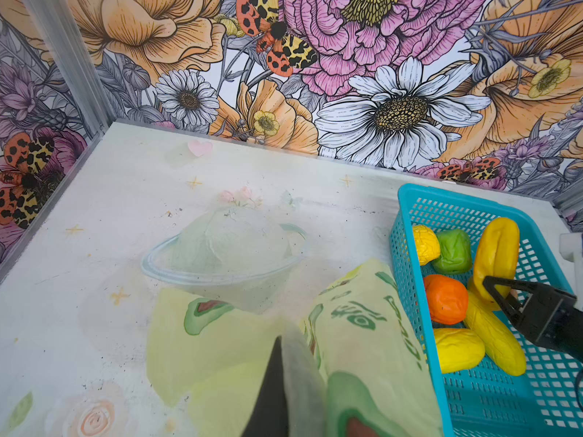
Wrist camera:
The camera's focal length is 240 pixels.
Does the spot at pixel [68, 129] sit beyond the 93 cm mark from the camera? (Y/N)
N
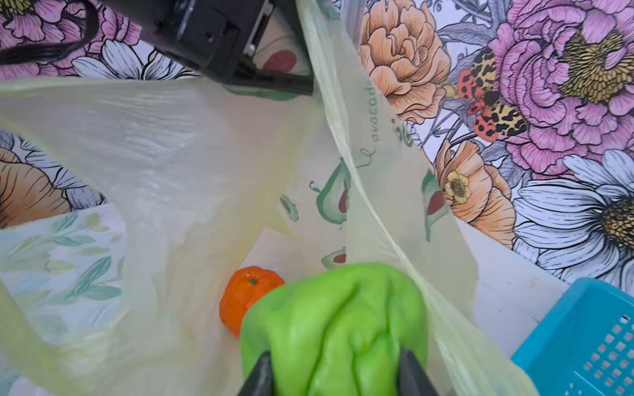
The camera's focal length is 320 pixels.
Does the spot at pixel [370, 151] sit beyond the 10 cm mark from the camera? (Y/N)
Y
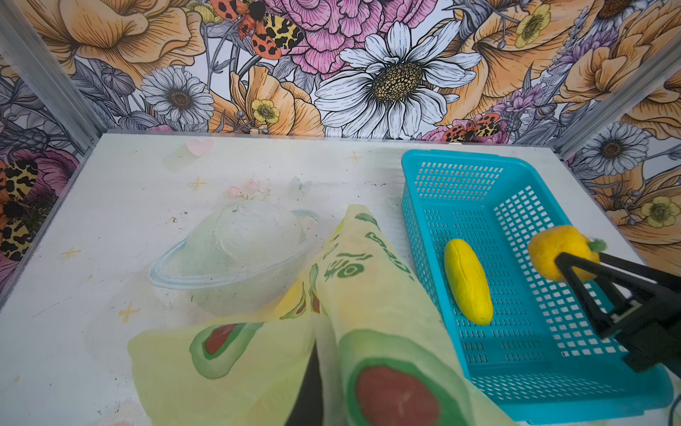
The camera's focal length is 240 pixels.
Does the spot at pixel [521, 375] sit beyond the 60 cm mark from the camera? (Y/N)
N
